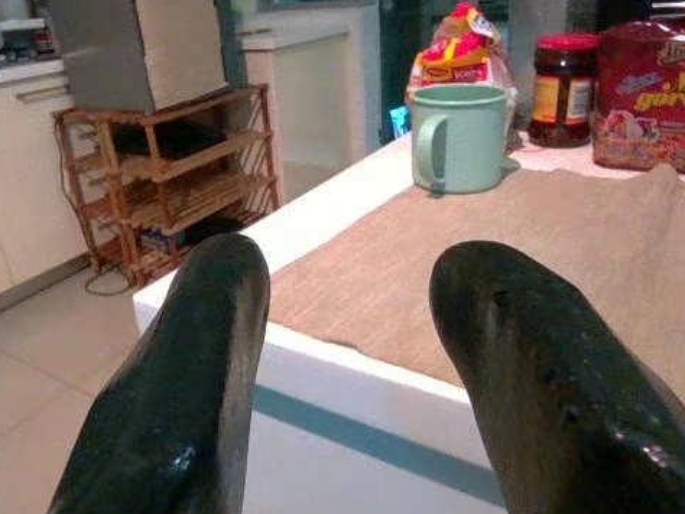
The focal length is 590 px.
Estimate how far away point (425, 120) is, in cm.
46.7
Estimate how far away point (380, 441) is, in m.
0.29
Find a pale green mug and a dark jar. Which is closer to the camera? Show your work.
Pale green mug: pixel (458, 119), depth ≈ 45.6 cm
Dark jar: pixel (564, 58), depth ≈ 54.5 cm
Comparison: 45.6 < 54.5
Closer: pale green mug
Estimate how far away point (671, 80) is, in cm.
46.0
